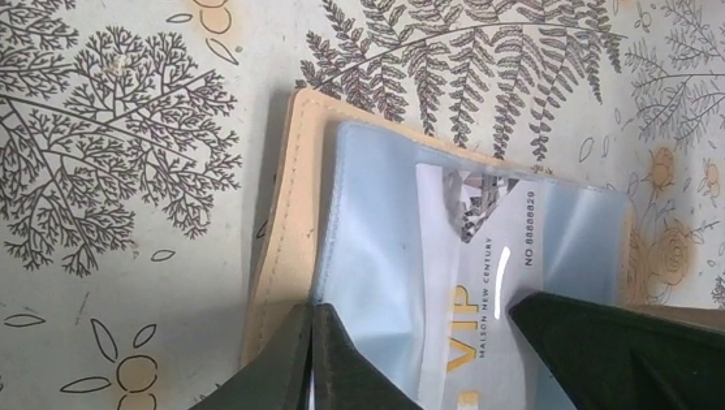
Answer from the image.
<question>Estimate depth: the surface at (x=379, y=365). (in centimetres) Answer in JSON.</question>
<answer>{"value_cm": 15.9}</answer>
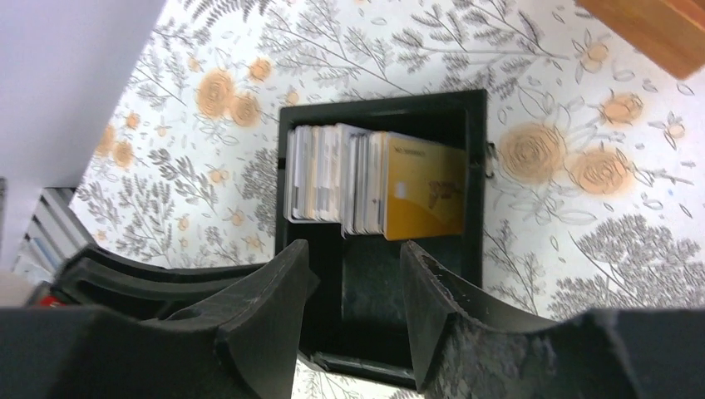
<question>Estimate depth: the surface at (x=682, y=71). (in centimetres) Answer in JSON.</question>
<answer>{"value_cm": 19.4}</answer>
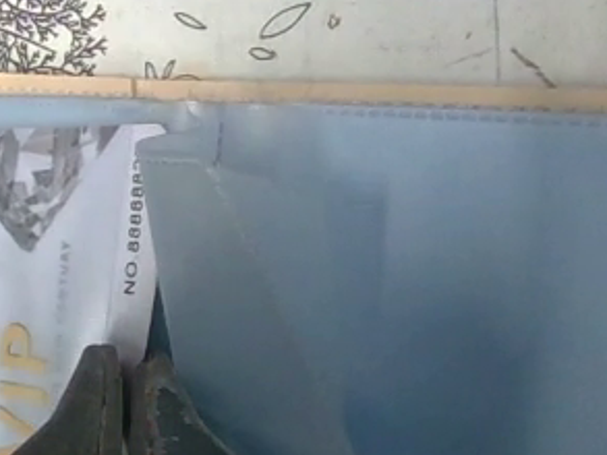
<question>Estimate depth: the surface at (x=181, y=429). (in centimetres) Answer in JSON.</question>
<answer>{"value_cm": 10.4}</answer>
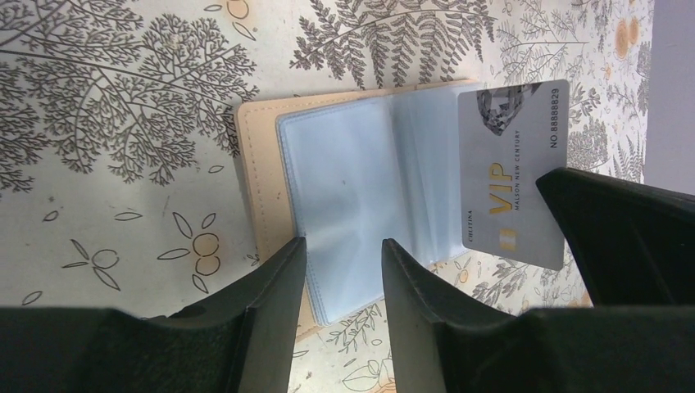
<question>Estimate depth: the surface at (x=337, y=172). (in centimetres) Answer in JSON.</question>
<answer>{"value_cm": 15.9}</answer>
